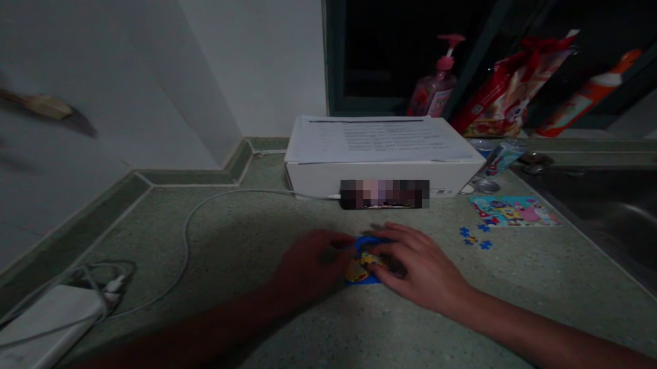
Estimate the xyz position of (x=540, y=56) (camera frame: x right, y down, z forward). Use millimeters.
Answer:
(431, -339, 420)

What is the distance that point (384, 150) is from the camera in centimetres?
37.5

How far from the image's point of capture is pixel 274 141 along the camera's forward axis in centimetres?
59.2

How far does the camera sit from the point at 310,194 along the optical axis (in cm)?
40.3

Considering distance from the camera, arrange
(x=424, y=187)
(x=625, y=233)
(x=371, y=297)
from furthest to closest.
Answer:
(x=625, y=233) > (x=424, y=187) > (x=371, y=297)

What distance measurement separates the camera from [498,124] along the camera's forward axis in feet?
1.64

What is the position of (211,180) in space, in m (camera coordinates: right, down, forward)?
(-0.239, -0.008, 0.461)

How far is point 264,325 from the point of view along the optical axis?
24.6 cm

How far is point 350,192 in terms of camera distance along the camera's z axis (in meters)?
0.39

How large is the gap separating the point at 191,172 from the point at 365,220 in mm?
380

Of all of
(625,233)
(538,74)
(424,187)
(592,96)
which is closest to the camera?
(424,187)

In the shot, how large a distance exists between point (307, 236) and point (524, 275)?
34.8 centimetres

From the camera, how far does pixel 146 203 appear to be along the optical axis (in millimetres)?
450

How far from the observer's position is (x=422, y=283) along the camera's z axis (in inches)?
8.43

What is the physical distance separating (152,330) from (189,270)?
0.311 feet

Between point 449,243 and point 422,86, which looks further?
point 422,86

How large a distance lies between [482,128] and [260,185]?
1.913ft

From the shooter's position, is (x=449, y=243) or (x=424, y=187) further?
(x=424, y=187)

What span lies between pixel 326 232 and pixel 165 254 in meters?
0.28

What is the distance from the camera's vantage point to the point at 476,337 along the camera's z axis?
0.707 ft

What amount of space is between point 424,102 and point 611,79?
1.349 ft

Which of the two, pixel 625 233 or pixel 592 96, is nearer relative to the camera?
pixel 592 96

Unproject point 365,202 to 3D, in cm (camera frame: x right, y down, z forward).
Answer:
(7.6, 4.8, 40.0)
